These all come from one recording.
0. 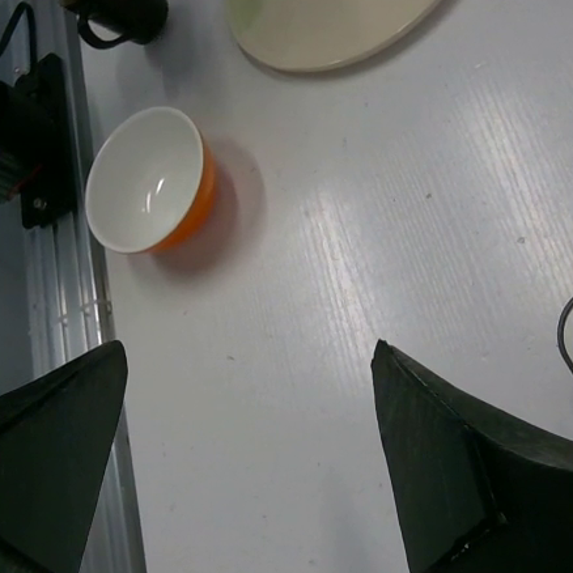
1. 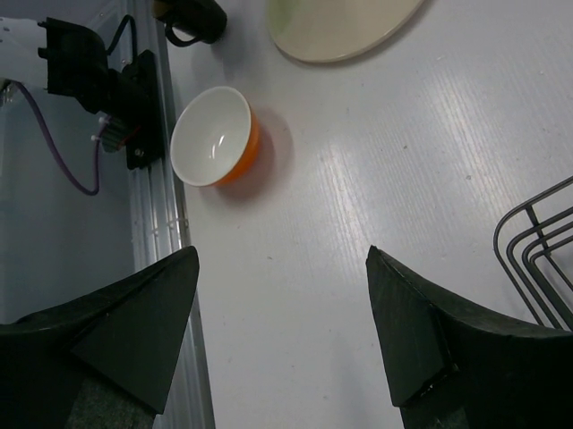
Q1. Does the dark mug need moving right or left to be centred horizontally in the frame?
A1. Right

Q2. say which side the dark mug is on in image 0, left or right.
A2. Left

